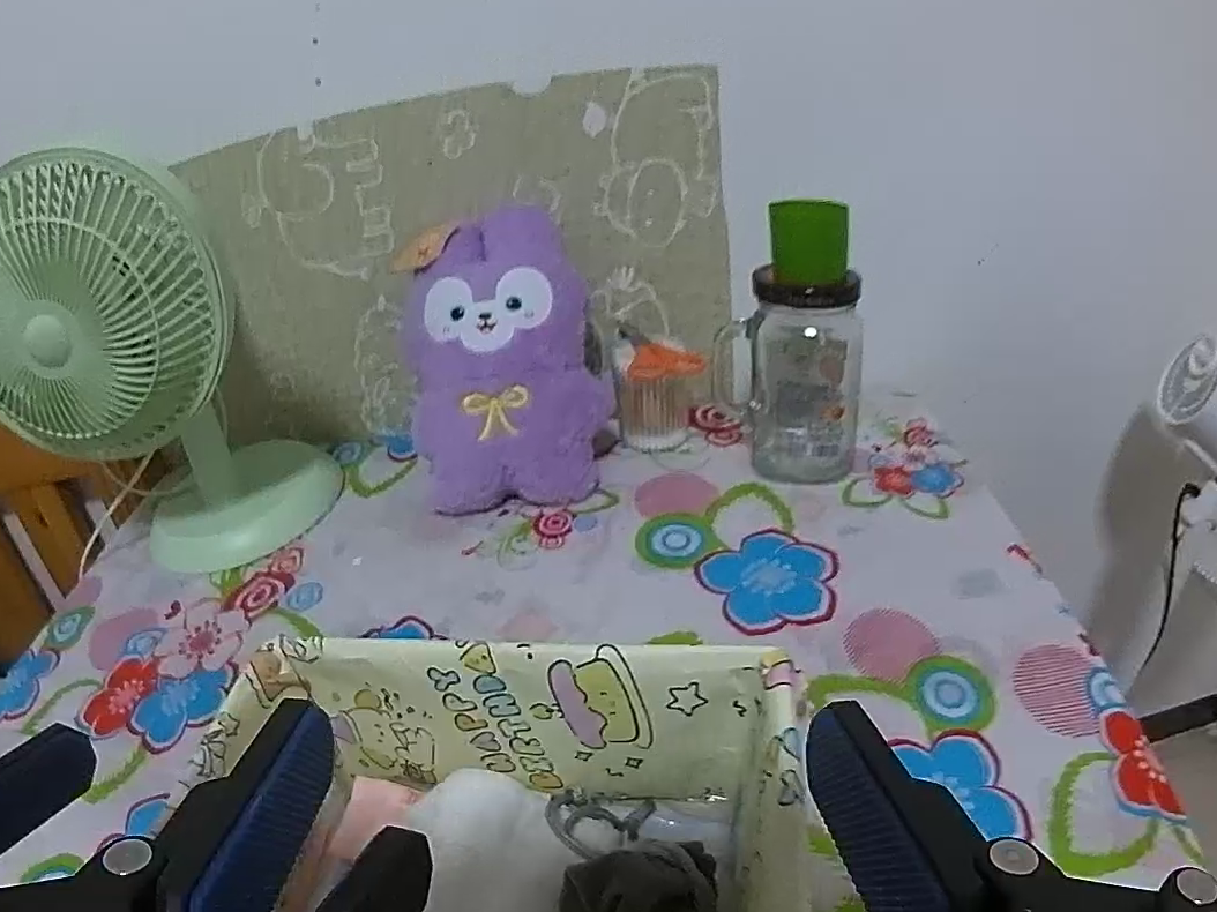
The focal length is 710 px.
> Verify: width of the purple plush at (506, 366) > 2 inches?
yes
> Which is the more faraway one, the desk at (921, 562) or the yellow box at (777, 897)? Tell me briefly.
The desk sits farther back.
